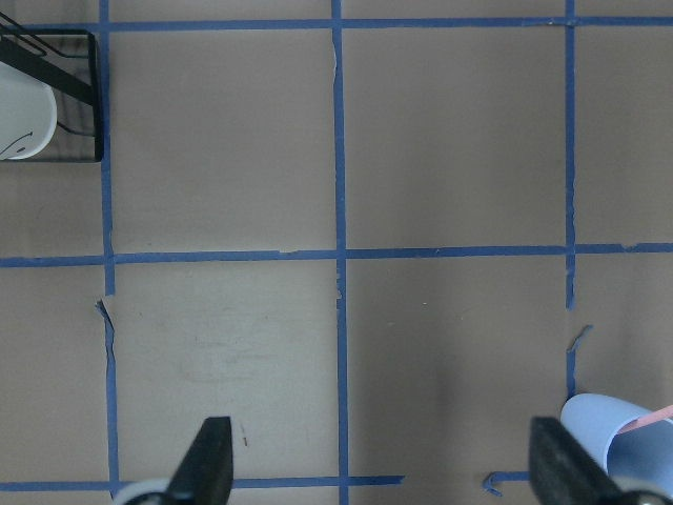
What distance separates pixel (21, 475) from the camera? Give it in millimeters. Roughly 510 mm from the viewpoint.
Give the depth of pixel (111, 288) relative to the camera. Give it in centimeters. I'd estimate 50.7 cm.
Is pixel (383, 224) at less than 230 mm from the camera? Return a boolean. False
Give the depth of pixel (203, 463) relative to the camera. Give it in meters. 0.119 m from the camera.
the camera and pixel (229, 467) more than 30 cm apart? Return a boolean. False
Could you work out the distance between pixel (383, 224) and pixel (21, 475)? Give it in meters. roughly 0.462 m
